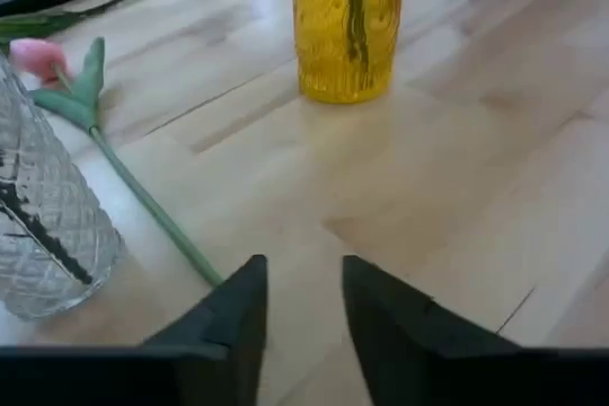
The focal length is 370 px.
Prompt: Would pushing the leaf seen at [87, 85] toward the gripper mean moving it rightward in the camera's view?
A. yes B. no
Response: A

Prompt: Which way should I push the leaf to get it closer to the yellow vase: left or right, from the camera's view?
A. left B. right
Response: B

